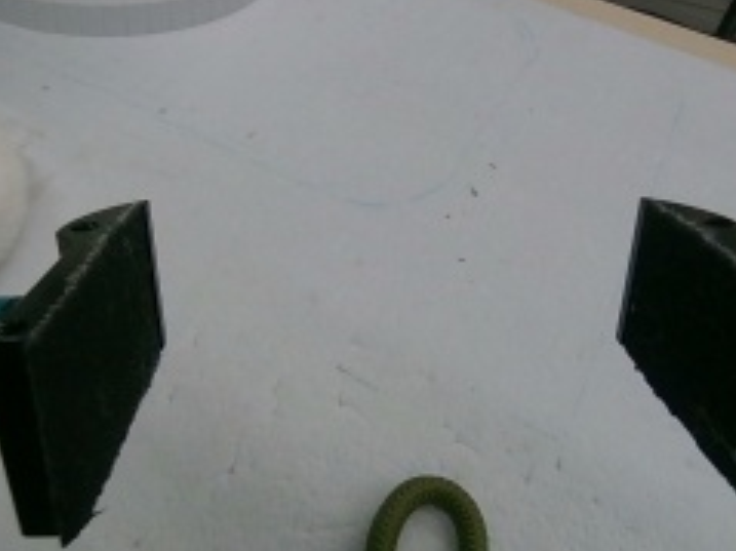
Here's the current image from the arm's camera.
> From the camera, how far is the point at (417, 463)?
0.177 meters
> is the point at (241, 109) further away than 0.4 meters from cam
(yes/no)
no
> Checking: how far is the point at (521, 487) from my camera right now?
0.176 meters
> Is the point at (41, 380) at less than 0.1 meters from the camera? (yes/no)
yes
> Could you work out the distance between the point at (41, 380) and the point at (241, 109)?
0.214 meters
